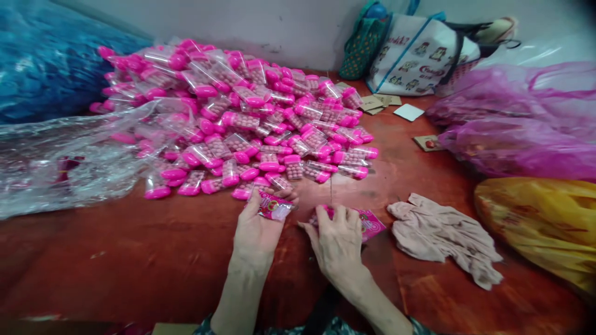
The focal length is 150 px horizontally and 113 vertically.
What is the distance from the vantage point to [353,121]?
1.291 feet

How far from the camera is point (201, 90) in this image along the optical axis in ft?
0.935

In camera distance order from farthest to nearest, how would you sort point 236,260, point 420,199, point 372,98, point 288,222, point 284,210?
point 372,98
point 420,199
point 288,222
point 284,210
point 236,260

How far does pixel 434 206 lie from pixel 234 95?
525mm

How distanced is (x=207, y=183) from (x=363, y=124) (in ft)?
1.529

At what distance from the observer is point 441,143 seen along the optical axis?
39.3cm

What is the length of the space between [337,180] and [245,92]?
0.319 meters

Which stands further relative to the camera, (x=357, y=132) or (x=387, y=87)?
(x=387, y=87)

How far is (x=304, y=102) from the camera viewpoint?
1.194ft

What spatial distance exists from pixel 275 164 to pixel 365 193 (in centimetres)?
21.5

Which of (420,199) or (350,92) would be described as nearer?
(420,199)

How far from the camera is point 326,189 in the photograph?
32.9 centimetres

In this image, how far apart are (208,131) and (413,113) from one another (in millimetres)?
587

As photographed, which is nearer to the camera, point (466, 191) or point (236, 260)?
point (236, 260)

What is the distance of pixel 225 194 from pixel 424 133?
1.891 ft

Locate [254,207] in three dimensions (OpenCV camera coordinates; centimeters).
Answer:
(-6.9, 8.0, 21.5)

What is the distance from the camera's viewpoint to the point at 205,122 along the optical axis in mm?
285

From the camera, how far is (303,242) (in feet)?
0.895

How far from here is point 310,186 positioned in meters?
0.330

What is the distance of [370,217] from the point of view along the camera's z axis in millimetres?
288

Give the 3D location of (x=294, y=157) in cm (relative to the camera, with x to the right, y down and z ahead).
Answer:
(-1.5, -2.7, 32.7)

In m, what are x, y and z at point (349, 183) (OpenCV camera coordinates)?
(0.112, 0.054, 0.341)

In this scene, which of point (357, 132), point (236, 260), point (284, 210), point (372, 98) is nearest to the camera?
point (236, 260)
